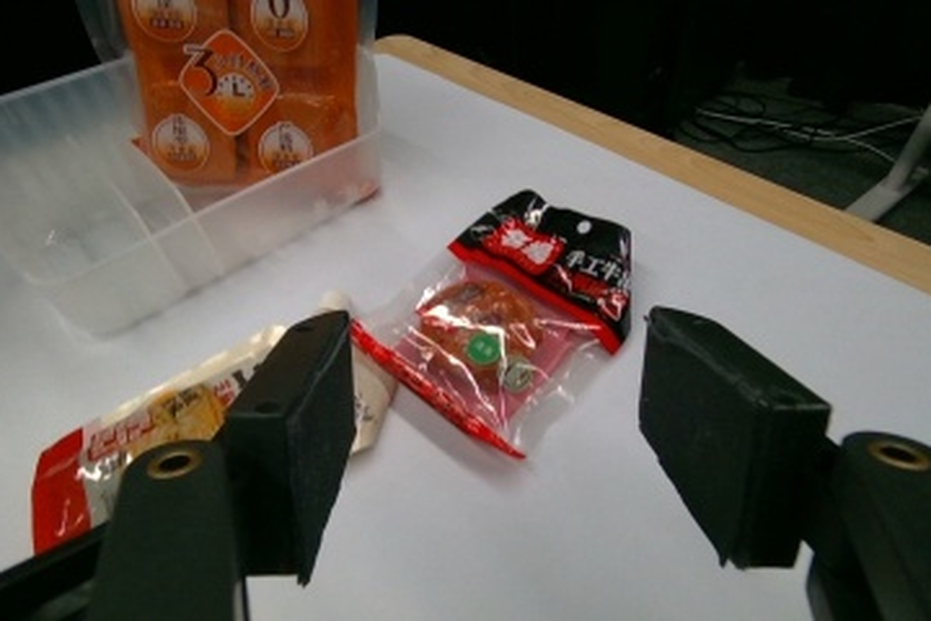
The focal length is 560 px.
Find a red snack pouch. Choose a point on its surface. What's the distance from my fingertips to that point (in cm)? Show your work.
Where the fingertips would meet: at (495, 353), depth ≈ 11.2 cm
Red snack pouch: at (495, 335), depth ≈ 27.5 cm
Forward = object depth - fingertip depth = 27.5 - 11.2 = 16.3 cm
Right of the fingertips ≈ 1.3 cm
Down from the fingertips ≈ 0.3 cm
Distance = √(forward² + right² + down²) = √(16.3² + 1.3² + 0.3²) = 16.4 cm
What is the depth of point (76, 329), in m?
0.325
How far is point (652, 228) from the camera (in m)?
0.357
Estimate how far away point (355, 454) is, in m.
0.256
